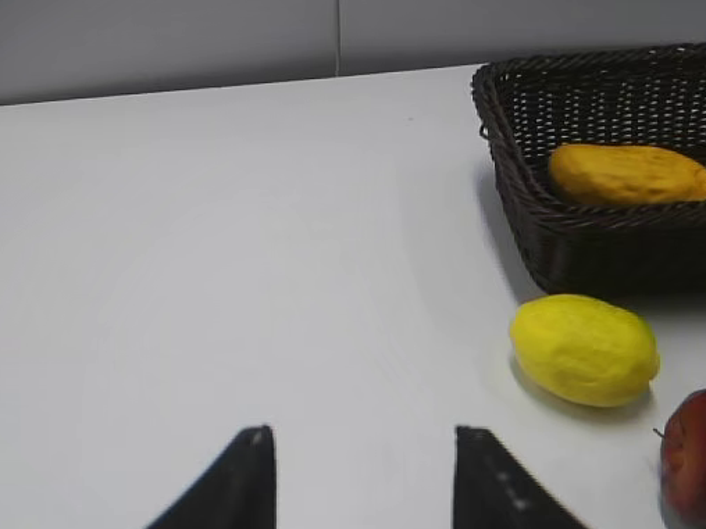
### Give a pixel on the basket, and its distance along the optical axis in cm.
(516, 164), 41.5 cm

